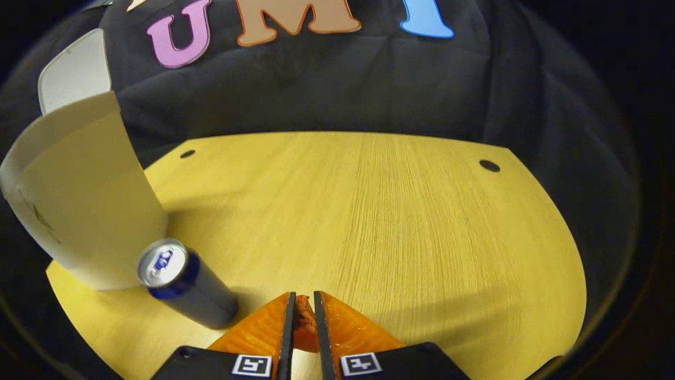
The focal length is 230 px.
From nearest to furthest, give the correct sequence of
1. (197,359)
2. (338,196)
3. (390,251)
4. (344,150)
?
1. (197,359)
2. (390,251)
3. (338,196)
4. (344,150)

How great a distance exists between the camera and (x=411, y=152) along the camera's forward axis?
54.1 centimetres

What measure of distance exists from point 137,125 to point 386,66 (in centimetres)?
104.2

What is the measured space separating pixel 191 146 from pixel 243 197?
0.496 metres

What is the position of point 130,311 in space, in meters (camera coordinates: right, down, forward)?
(-0.266, 0.173, 0.158)

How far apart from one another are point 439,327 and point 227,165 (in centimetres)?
54.6

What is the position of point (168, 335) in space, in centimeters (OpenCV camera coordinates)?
(-18.0, 17.8, 14.5)

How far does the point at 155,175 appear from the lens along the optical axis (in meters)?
0.494

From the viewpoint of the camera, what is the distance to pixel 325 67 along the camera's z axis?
605 mm

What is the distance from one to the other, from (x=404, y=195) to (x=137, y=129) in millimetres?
1121

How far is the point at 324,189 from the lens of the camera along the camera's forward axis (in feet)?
1.295

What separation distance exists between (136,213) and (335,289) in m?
0.291

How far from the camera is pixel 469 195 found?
1.244 feet

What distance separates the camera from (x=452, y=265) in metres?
0.245

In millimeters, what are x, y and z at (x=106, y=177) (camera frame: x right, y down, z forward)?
(-269, -33, 164)

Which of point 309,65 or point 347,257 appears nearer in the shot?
point 347,257

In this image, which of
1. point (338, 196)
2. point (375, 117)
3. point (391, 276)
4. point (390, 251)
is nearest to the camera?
point (391, 276)

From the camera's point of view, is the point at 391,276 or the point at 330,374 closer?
the point at 330,374

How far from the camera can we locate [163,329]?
15.1 cm

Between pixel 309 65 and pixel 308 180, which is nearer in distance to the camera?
pixel 308 180

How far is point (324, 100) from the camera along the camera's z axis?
675 mm

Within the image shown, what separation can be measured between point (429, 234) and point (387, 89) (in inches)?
21.44

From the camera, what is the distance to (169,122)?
711 mm
